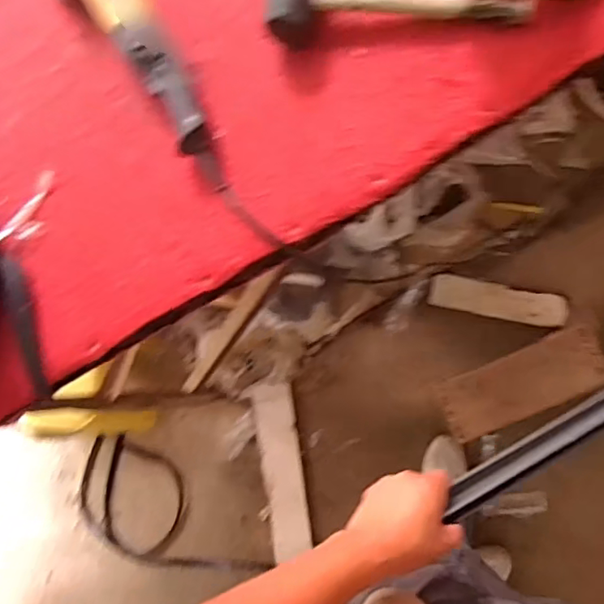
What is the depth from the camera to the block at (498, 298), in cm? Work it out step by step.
Opposite edges: (428, 288), (569, 315)
Physical size across the line of sight ≈ 36.3 cm
Size in pixels = √((569 - 428)² + (315 - 288)²) = 144 px
Focal length ≈ 550 px
Distance from the camera = focal length × physical size / size in pixels = 550 × 36.3 / 144 = 138.6 cm
